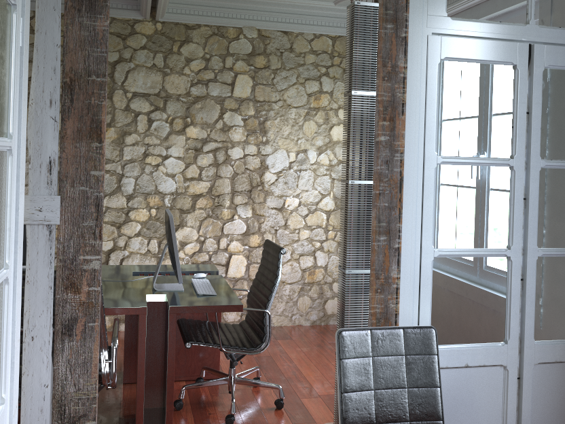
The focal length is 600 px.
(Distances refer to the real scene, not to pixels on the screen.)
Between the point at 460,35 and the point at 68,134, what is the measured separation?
1818 millimetres

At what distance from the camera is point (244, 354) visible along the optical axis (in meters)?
3.68

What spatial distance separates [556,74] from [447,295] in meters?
1.20

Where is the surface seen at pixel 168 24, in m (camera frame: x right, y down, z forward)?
(-1.02, -1.69, 5.28)

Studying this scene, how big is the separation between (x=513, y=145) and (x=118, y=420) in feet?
8.87

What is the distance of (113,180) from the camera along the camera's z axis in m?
5.29

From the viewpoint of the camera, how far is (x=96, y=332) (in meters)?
2.57

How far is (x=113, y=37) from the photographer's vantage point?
17.0 ft

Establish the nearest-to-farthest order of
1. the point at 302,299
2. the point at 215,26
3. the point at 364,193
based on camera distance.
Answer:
the point at 364,193 < the point at 215,26 < the point at 302,299

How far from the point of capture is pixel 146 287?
3853 millimetres

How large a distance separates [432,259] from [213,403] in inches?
74.5

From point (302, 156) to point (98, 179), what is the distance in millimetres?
3346

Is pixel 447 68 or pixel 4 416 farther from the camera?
pixel 447 68

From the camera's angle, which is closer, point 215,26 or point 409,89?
point 409,89

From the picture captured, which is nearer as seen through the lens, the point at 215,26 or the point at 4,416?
the point at 4,416

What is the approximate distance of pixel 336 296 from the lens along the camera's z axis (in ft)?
19.4

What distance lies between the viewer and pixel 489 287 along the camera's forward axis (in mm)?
2919

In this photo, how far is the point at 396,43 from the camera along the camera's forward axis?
2.67m

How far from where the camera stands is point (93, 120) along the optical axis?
2.48 meters

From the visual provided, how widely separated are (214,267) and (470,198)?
2.32 metres

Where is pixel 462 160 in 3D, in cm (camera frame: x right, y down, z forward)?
(84, -24, 281)

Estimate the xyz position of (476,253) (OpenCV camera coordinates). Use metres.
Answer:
(0.91, 0.19, 2.87)

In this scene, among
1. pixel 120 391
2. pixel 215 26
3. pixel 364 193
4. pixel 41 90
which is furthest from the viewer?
pixel 215 26
